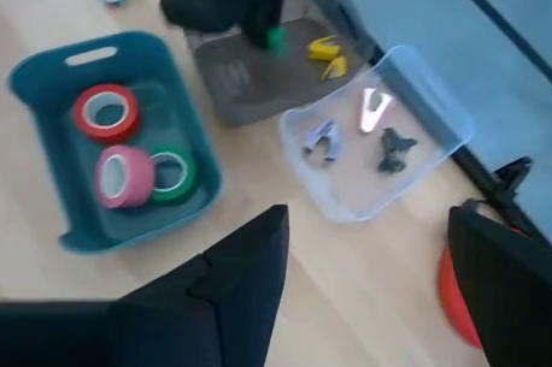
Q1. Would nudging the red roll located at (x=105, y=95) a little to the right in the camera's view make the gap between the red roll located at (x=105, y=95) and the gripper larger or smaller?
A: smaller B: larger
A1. A

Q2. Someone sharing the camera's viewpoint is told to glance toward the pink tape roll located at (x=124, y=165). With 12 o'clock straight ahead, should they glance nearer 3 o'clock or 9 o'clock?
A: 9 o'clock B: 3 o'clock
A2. A

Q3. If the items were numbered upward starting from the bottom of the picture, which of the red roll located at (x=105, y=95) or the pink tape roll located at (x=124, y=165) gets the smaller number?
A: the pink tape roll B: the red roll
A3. A

